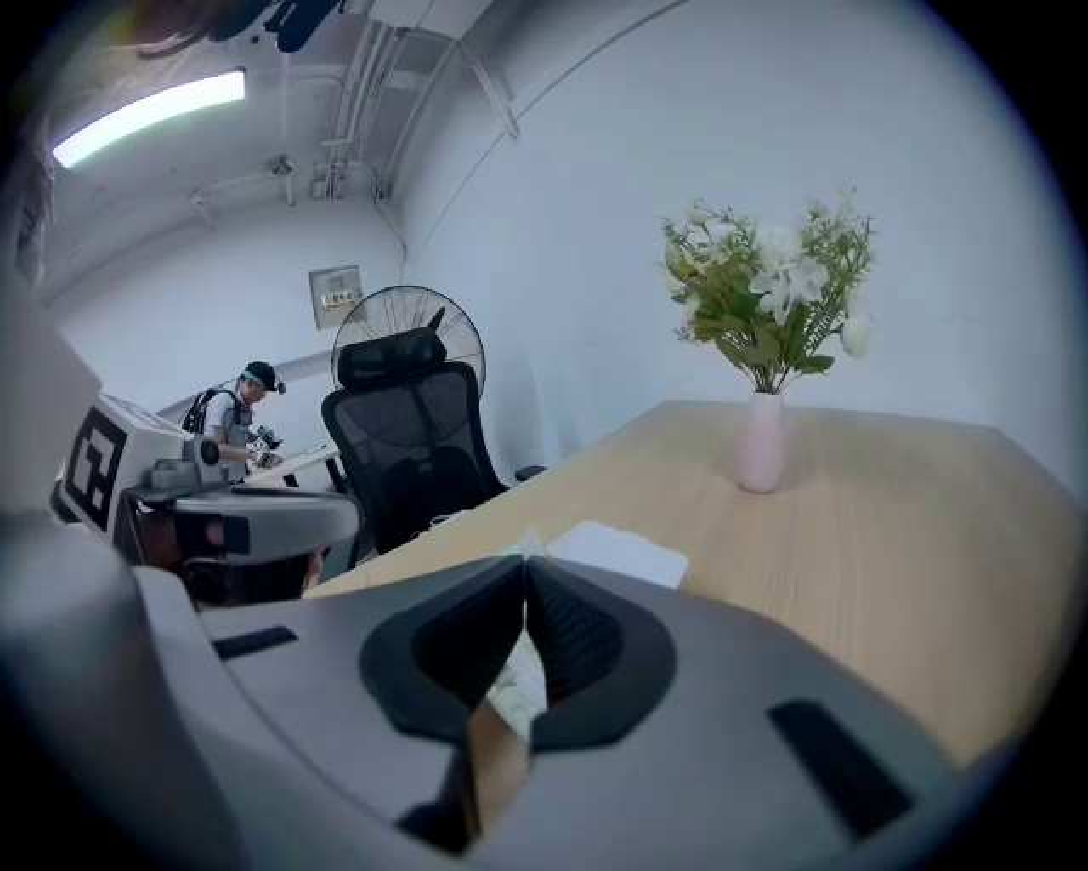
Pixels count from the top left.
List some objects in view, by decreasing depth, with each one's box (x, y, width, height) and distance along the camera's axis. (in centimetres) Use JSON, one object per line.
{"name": "metal electrical box", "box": [309, 267, 55, 63], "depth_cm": 176.2}
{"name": "standing fan", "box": [332, 286, 154, 109], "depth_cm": 100.9}
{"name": "black mesh office chair", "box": [321, 327, 186, 226], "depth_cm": 79.4}
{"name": "pink vase", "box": [738, 391, 49, 102], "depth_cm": 23.8}

